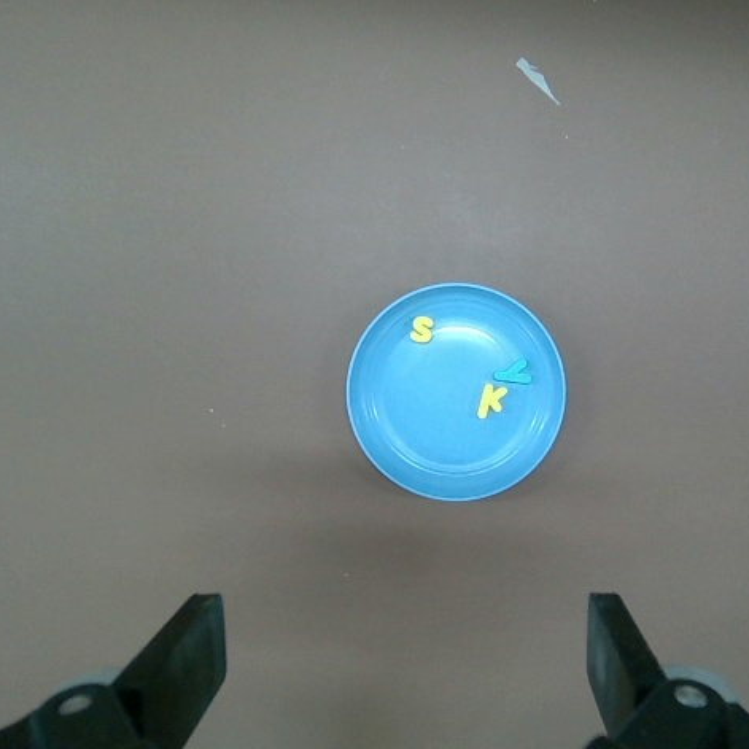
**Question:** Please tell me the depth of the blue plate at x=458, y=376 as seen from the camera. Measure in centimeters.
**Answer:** 57.3 centimeters

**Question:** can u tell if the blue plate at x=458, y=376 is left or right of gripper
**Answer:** right

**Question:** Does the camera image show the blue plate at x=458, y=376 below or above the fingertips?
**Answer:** above

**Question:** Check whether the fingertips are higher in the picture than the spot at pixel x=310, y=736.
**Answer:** yes

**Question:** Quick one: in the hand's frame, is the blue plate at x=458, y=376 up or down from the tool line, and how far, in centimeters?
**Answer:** up 2.5 centimeters

